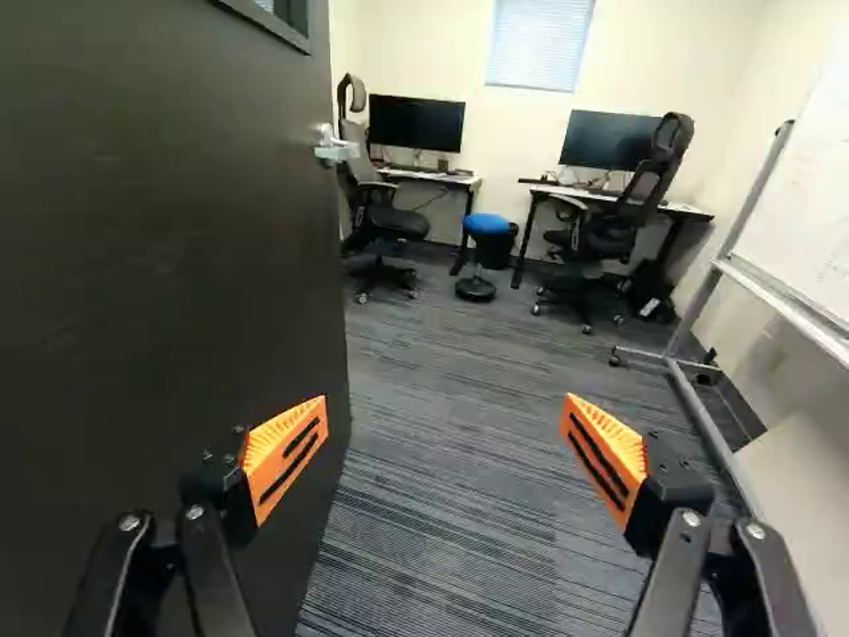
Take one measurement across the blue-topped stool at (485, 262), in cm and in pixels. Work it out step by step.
Real size: about 60.9 cm
Opposite edges: (481, 301), (492, 214)
Size in the image = sqrt((492 - 481)^2 + (301 - 214)^2) = 88 px
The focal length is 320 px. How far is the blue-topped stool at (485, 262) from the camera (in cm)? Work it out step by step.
Distance from the camera = focal length * real size / size in the image = 320 * 60.9 / 88 = 221.5 cm
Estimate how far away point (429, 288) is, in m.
2.518
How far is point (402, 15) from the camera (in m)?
2.401
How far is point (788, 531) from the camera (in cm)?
95.0
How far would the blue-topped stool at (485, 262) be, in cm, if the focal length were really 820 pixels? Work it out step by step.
Distance from the camera = focal length * real size / size in the image = 820 * 60.9 / 88 = 567.5 cm
